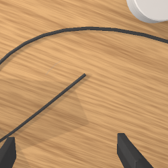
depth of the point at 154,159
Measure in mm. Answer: 239 mm
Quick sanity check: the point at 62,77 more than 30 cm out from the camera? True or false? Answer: false
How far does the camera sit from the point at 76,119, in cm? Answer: 22.3 cm
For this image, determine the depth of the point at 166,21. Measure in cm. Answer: 20.8 cm
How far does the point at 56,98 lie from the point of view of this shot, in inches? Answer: 8.4 in
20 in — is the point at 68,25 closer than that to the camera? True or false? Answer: true
